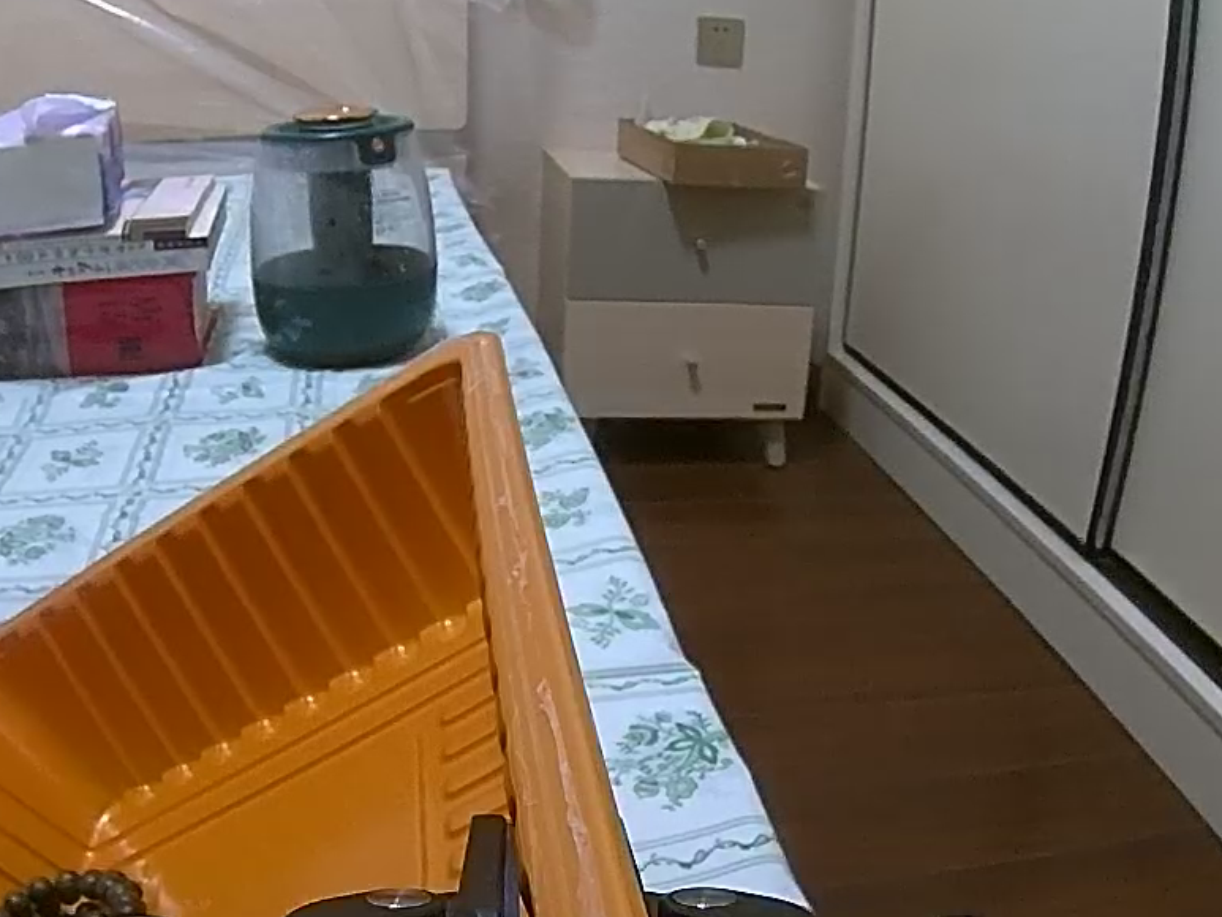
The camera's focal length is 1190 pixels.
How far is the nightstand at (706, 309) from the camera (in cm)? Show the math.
Actual size ≈ 44.8 cm
Edges: (541, 277), (811, 330)
Apparent size = sqrt((811 - 541)^2 + (330 - 277)^2) = 275 px
Depth = focal length * actual size / apparent size = 1190 * 44.8 / 275 = 193.9 cm
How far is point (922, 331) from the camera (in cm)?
188.3
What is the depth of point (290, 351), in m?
0.775
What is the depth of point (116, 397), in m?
0.713
